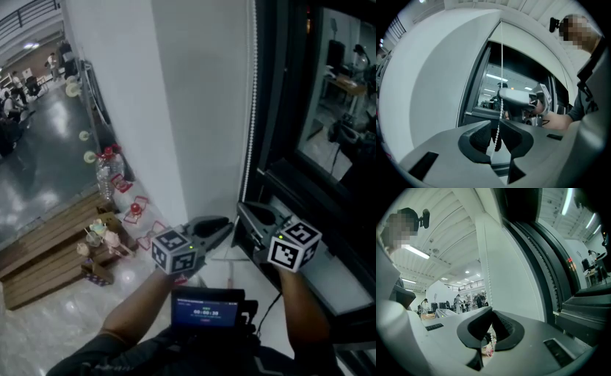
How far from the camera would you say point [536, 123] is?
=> I'd say 12.4 cm.
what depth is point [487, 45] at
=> Its depth is about 38.3 cm.
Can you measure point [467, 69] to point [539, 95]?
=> About 31.4 cm.
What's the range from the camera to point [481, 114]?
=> The camera is 31.7 cm from point [481, 114].
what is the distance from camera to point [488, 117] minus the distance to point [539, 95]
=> Point [488, 117] is farther by 18.0 cm.
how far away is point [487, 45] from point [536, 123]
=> Around 59.1 cm.
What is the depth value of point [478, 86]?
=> About 33.6 cm from the camera.
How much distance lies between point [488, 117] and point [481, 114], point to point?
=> My estimate is 4.9 cm.
